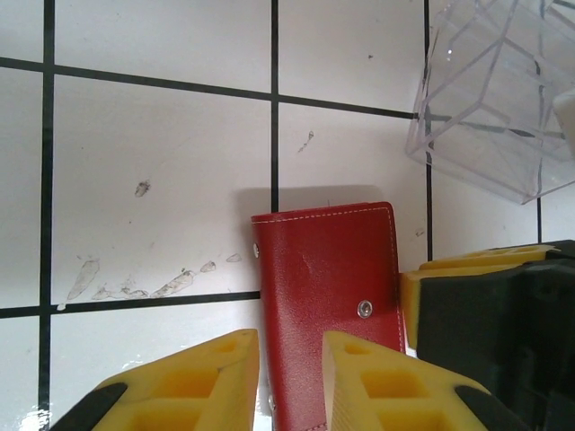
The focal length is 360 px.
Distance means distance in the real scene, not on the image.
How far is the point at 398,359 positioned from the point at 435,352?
8.6 cm

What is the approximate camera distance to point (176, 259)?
164 millimetres

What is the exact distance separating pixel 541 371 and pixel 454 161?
0.139m

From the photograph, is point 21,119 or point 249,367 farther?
point 21,119

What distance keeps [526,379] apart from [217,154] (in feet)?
0.500

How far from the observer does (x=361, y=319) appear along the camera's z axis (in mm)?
172

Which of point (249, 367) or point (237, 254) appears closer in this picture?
point (249, 367)

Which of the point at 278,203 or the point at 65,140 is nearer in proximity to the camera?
the point at 65,140

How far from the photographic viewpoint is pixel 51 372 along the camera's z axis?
0.475 ft

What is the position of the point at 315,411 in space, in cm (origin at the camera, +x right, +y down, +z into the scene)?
(1.4, 9.2, 16.7)

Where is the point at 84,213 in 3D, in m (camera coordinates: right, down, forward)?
(-0.086, -0.002, 0.150)

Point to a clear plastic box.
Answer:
(490, 99)

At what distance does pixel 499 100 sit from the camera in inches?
9.40

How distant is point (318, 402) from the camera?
0.550 ft

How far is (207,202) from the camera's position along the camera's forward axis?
0.555ft

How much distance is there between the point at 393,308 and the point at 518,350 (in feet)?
0.206

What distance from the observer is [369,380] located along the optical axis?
0.068 metres

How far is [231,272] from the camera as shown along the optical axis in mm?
172
